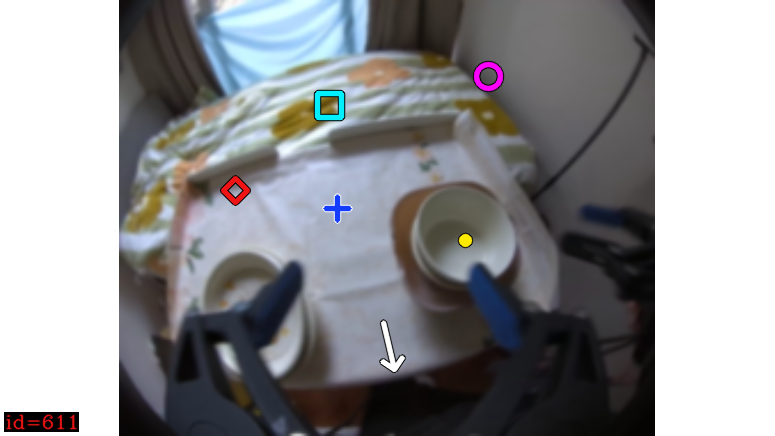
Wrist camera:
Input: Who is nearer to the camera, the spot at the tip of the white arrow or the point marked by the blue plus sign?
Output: the spot at the tip of the white arrow
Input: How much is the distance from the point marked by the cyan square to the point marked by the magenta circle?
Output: around 33.2 inches
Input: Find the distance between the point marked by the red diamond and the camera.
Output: around 12.7 inches
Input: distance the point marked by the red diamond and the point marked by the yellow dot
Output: around 16.0 inches
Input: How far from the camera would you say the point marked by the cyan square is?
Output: around 28.4 inches
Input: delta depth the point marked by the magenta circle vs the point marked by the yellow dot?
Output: around 24.3 inches
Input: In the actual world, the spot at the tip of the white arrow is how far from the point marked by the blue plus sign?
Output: around 9.5 inches
